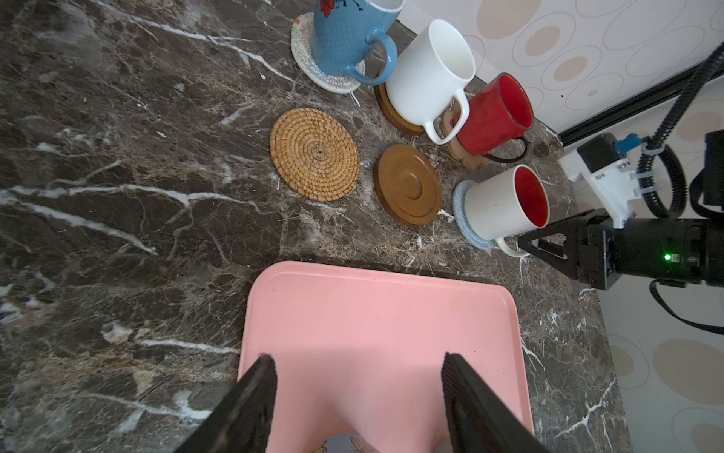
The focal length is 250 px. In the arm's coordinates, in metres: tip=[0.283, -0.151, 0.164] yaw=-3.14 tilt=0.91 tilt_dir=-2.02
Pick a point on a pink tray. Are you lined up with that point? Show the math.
Pink tray: at (372, 313)
Where the gripper would land, going straight down: (267, 342)
Gap right in the picture: about 0.107 m
Gap up in the picture: about 0.023 m
Picture right, in the arm's axes = (cos(yaw), sin(yaw)) = (cos(-3.14), sin(-3.14)) = (-1.000, -0.002)
Picture up, in the arm's axes = (-sin(yaw), cos(yaw)) = (0.002, -1.000)
Move = gap right * picture right + gap up * picture up = 0.107 * (-1.000, -0.002) + 0.023 * (0.002, -1.000) = (-0.107, -0.023) m
New position = tip + move = (0.283, -0.151) + (-0.107, -0.023) = (0.176, -0.174) m
Length of the move = sqrt((-0.107)^2 + (-0.023)^2) = 0.109 m
Lined up (within 0.02 m)? 0.109 >= 0.02, so no
